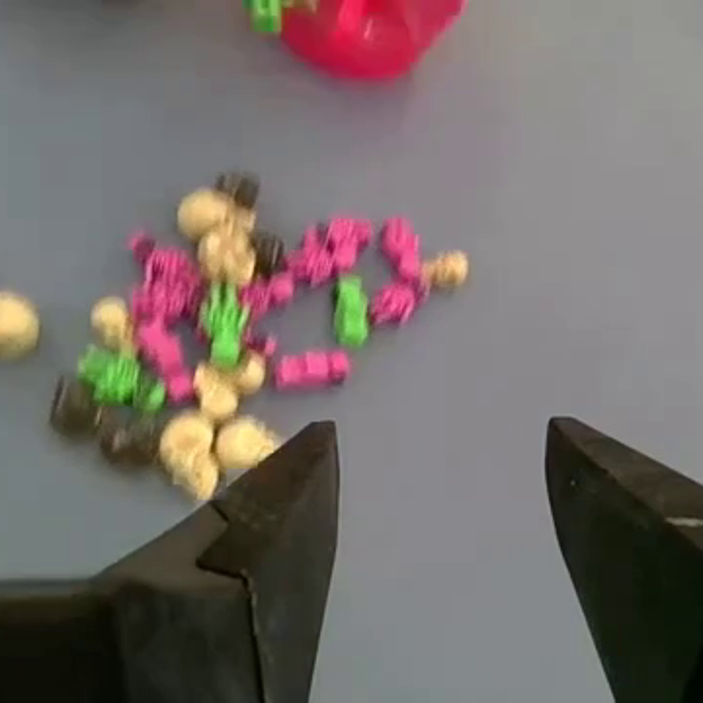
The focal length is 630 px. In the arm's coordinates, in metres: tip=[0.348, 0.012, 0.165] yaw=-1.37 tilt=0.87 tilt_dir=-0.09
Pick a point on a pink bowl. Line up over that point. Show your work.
Pink bowl: at (368, 30)
Spot straight below the gripper: (270, 573)
Error right in the picture ≈ 0.023 m
Error up in the picture ≈ 0.276 m
Picture right, in the arm's axes = (cos(yaw), sin(yaw)) = (cos(-1.37), sin(-1.37)) = (0.199, -0.980)
Picture up, in the arm's axes = (-sin(yaw), cos(yaw)) = (0.980, 0.199)
Move = error right · picture right + error up · picture up = 0.023 · (0.199, -0.980) + 0.276 · (0.980, 0.199) = (0.275, 0.032) m
Goal = tip + move = (0.348, 0.012) + (0.275, 0.032) = (0.623, 0.044) m
Length of the move = √(0.275² + 0.032²) = 0.277 m
Already lined up (within 0.02 m)? 0.277 ≥ 0.02, so no
